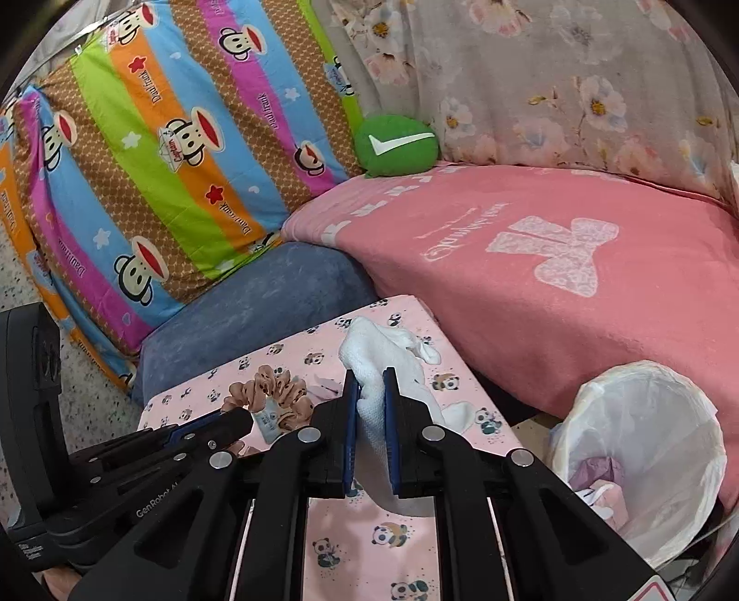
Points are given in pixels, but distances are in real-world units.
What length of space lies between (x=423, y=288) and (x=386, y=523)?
41.7 centimetres

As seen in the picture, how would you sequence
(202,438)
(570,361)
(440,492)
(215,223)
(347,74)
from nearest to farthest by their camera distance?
1. (440,492)
2. (202,438)
3. (570,361)
4. (215,223)
5. (347,74)

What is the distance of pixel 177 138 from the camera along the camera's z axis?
23.97 inches

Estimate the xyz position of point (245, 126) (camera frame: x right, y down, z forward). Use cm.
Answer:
(-41.7, -61.2, 74.1)

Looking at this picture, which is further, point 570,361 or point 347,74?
point 347,74

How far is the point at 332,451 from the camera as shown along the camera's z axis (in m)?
0.07

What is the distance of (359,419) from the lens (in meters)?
0.11

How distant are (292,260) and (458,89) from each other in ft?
2.76

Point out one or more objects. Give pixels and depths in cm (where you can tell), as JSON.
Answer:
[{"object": "lined bin", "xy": [647, 444]}, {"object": "white glove", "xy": [379, 351], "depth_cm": 12.8}]

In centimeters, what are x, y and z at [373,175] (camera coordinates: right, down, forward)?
(1.0, -57.3, 112.0)

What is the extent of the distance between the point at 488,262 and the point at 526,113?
670 millimetres

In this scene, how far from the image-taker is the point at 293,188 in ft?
3.17

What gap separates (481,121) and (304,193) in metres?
0.71

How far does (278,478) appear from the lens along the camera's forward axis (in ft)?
0.20

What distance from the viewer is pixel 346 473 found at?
68mm

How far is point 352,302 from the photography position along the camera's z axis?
0.80 metres

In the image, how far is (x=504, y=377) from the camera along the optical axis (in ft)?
1.54
